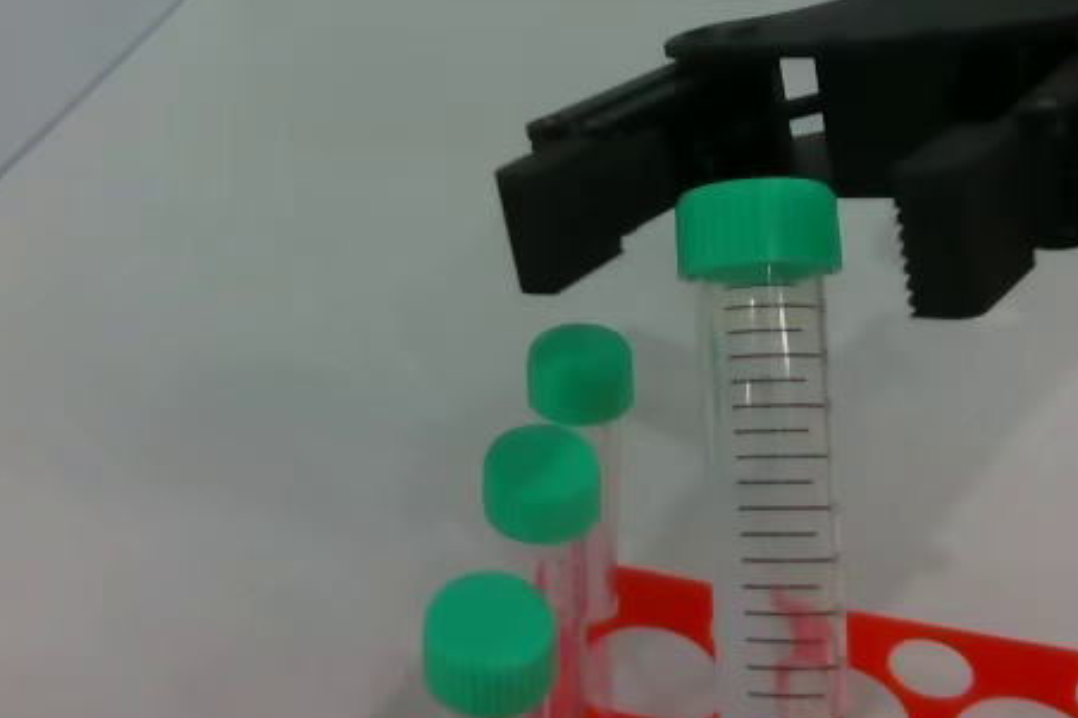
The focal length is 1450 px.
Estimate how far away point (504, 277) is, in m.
0.531
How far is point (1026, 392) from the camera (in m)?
0.466
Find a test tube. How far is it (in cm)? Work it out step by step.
Position in the image: (490, 628)
Edge pixels: (425, 681), (552, 681)
Apparent span = 552 - 425 = 127 px
Actual span ≈ 1.9 cm
Distance = focal length * actual span / apparent span = 1450 * 1.9 / 127 = 21.7 cm
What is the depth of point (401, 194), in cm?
58.6
